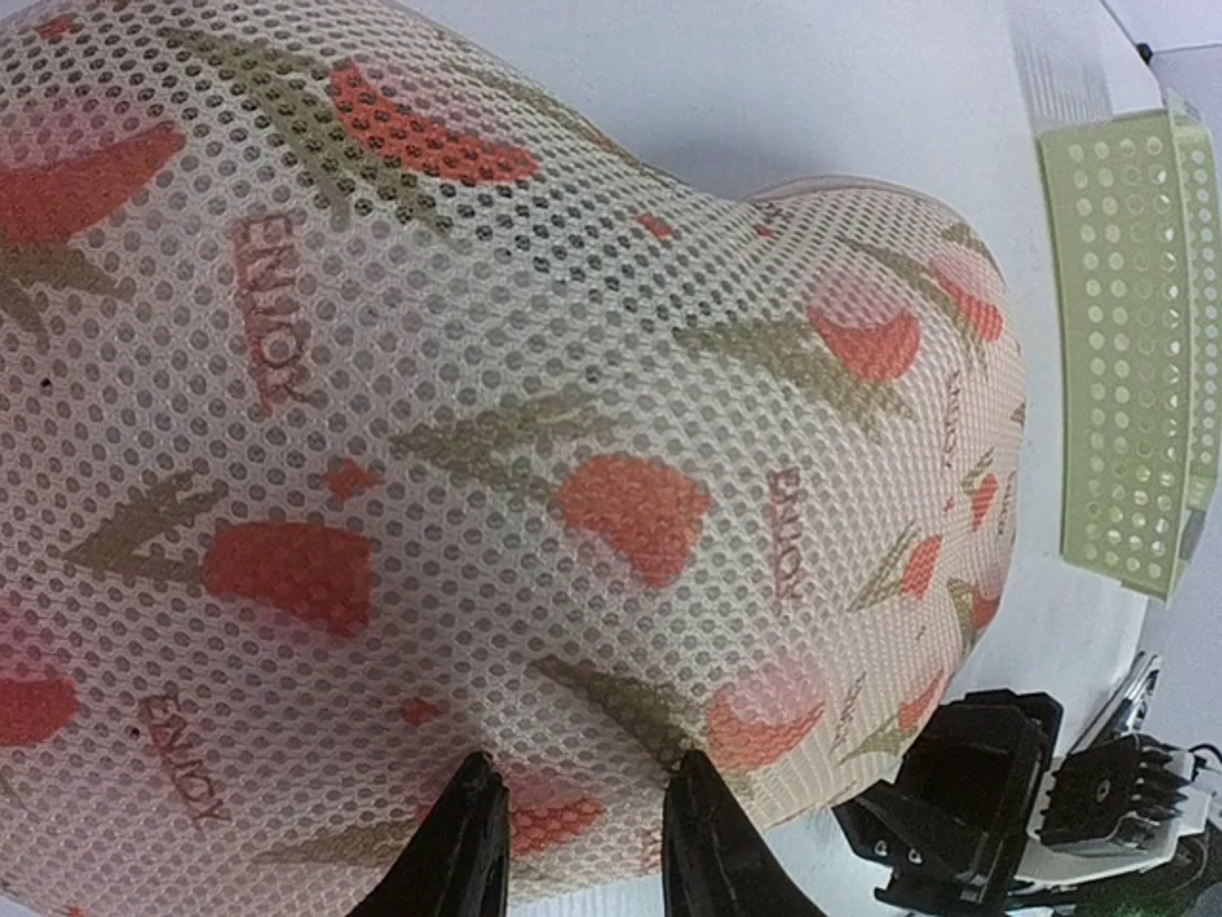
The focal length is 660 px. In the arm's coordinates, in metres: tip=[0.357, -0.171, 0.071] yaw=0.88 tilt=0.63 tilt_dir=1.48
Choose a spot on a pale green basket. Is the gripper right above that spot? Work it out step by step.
Pale green basket: at (1131, 182)
Where the gripper would land: (589, 785)
Offset right in the image ≈ 0.314 m
Offset up in the image ≈ 0.171 m
Image right, in the arm's axes = (cos(yaw), sin(yaw)) = (cos(0.88), sin(0.88)) = (0.637, 0.771)
Image up, in the arm's axes = (-sin(yaw), cos(yaw)) = (-0.771, 0.637)
Move = offset right · image right + offset up · image up = 0.314 · (0.637, 0.771) + 0.171 · (-0.771, 0.637) = (0.068, 0.351) m
Goal = tip + move = (0.357, -0.171) + (0.068, 0.351) = (0.425, 0.180) m
Distance to move = √(0.068² + 0.351²) = 0.358 m
Lined up (within 0.02 m)? 0.358 ≥ 0.02, so no
